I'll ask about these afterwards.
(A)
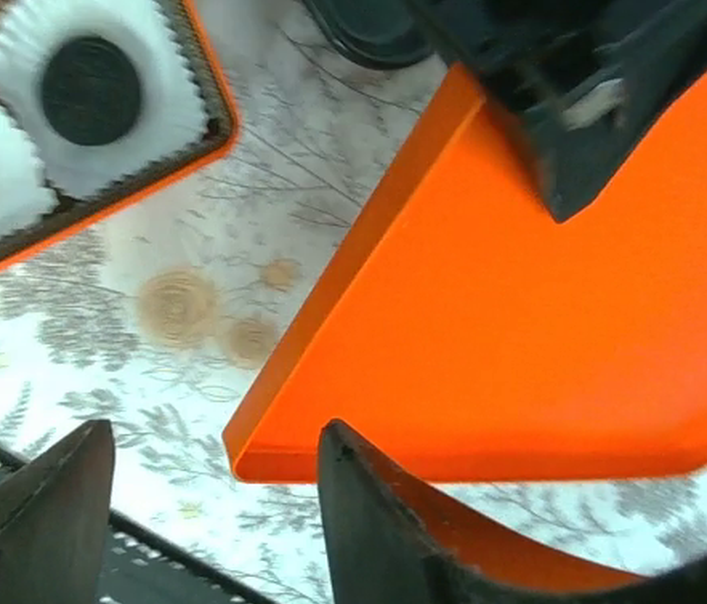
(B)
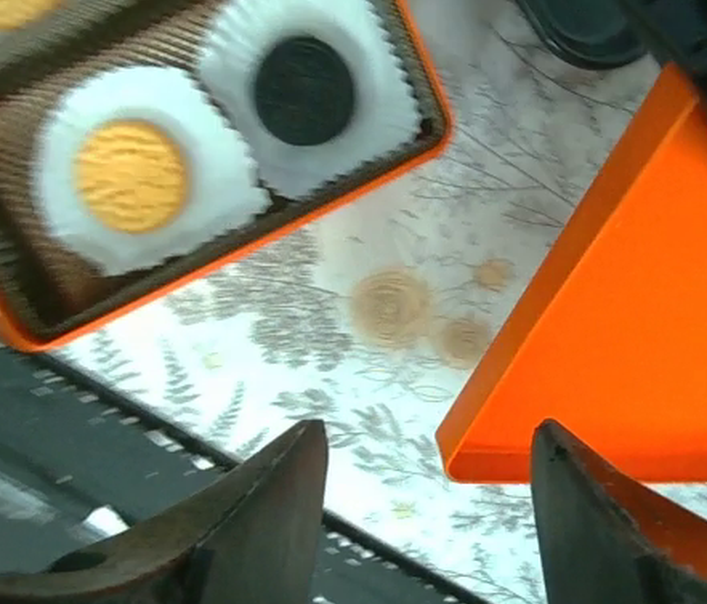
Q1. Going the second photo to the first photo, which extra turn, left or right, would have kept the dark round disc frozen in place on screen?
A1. left

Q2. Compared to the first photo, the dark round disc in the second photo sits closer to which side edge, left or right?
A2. right

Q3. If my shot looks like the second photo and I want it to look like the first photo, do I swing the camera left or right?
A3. right

